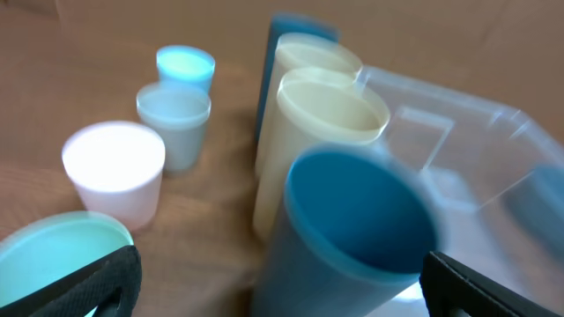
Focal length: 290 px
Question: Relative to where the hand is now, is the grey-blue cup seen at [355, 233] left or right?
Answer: Right.

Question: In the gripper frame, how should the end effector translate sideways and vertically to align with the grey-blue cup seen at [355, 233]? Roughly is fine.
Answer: 6 cm to the right, then 7 cm down.

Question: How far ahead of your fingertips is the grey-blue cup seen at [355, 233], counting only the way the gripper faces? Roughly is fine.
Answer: 10 cm.

